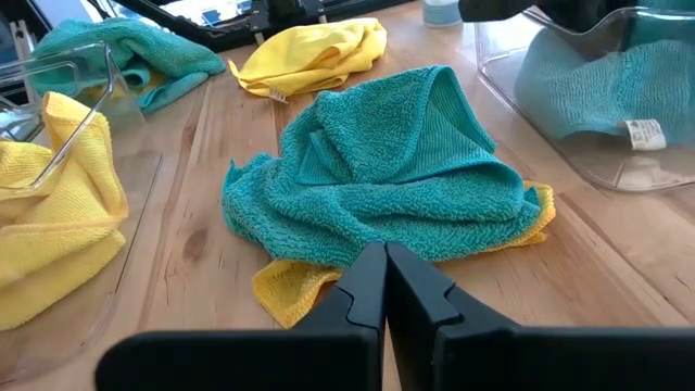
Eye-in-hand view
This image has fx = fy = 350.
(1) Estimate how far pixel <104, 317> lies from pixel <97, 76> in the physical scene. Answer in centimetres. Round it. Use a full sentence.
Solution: The estimated distance from pixel <104, 317> to pixel <97, 76> is 29 cm.
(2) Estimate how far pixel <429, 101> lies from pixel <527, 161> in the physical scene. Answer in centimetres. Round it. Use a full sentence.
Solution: The estimated distance from pixel <429, 101> to pixel <527, 161> is 9 cm.
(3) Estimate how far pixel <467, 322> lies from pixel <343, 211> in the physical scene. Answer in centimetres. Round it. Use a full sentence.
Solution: The estimated distance from pixel <467, 322> to pixel <343, 211> is 13 cm.
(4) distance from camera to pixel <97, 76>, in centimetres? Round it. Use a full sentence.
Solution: Pixel <97, 76> sits 38 cm from the camera.
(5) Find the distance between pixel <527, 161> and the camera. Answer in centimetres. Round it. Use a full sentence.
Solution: The distance from the camera to pixel <527, 161> is 26 cm.
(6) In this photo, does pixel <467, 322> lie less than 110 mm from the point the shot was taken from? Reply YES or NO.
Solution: YES.
